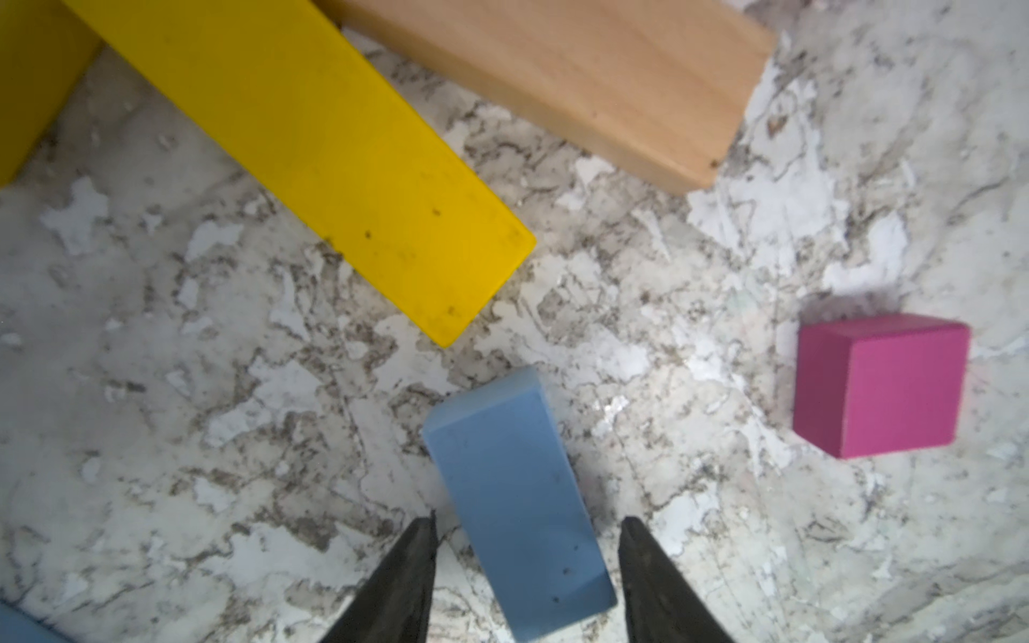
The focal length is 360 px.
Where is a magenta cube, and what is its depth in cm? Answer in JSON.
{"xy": [880, 369], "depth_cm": 8.5}
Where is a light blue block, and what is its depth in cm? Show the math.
Position in the image: (491, 436)
Endpoints: (465, 529), (576, 484)
Apparent size = sqrt((576 - 465)**2 + (529 - 484)**2) = 120 px
True size ~ 2.8 cm
Distance from the camera = focal length * true size / apparent size = 360 * 2.8 / 120 = 8.4 cm
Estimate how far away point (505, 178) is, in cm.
8.6
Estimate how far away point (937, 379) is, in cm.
8.6
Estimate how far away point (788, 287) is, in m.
0.097
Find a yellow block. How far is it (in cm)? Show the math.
Position in the image: (255, 65)
Endpoints: (254, 176), (362, 57)
Apparent size = sqrt((362 - 254)**2 + (176 - 57)**2) = 161 px
True size ~ 3.0 cm
Distance from the camera = focal length * true size / apparent size = 360 * 3.0 / 161 = 6.7 cm
